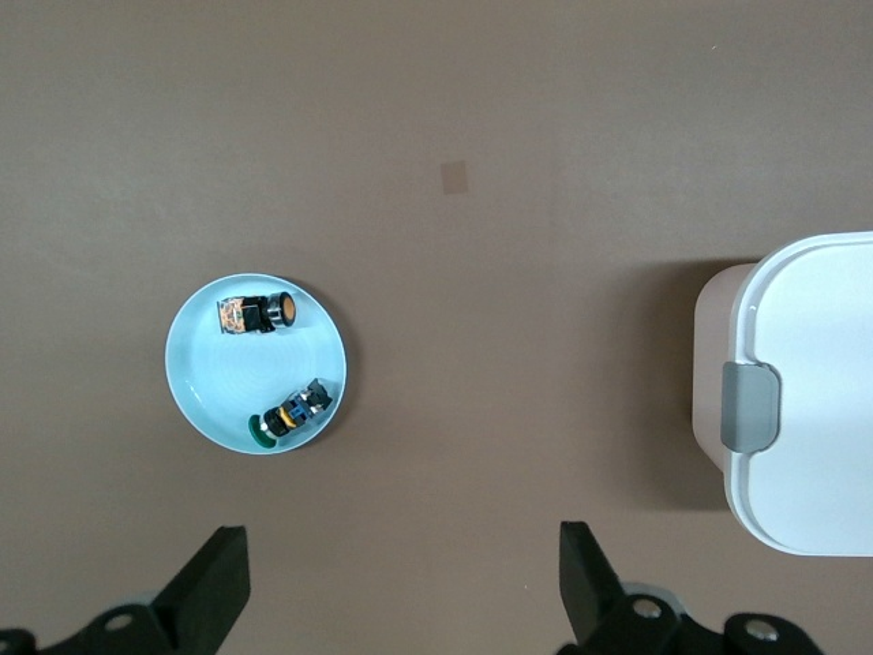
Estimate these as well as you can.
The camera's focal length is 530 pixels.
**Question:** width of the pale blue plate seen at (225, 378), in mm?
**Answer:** 184 millimeters.

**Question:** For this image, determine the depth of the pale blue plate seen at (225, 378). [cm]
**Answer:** 54.7 centimeters.

